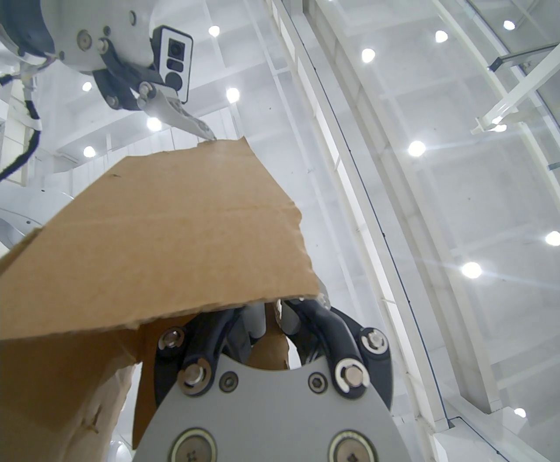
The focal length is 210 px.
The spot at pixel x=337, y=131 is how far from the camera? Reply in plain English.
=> It's roughly 4.29 m from the lens.
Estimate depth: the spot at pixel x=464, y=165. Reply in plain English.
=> Depth: 3.80 m.
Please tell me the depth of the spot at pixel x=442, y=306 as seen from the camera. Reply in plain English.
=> Estimated at 4.23 m.
